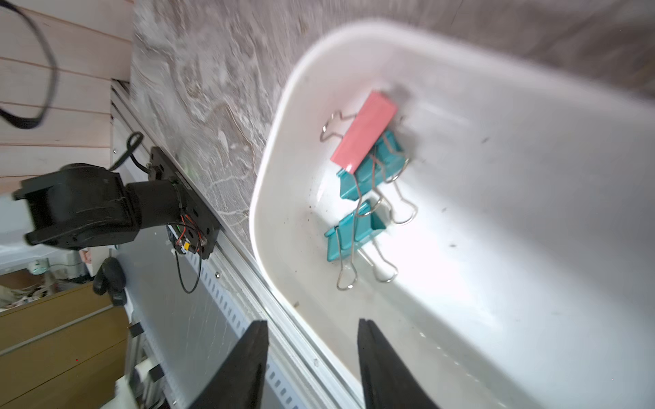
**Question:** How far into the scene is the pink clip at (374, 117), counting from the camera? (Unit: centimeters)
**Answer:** 14.3 cm.

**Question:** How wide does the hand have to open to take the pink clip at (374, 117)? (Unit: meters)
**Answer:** 0.019 m.

